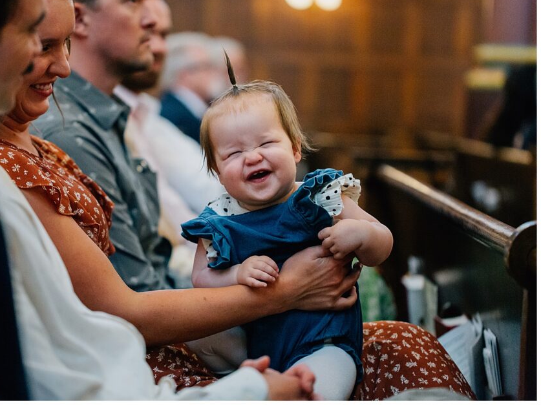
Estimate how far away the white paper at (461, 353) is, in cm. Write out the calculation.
Endpoints: (442, 334), (484, 397)
True size ≈ 18.8 cm
Apparent size = √((484 - 442)² + (397 - 334)²) = 76 px
Focal length ≈ 740 px
Distance = focal length × true size / apparent size = 740 × 18.8 / 76 = 183.1 cm
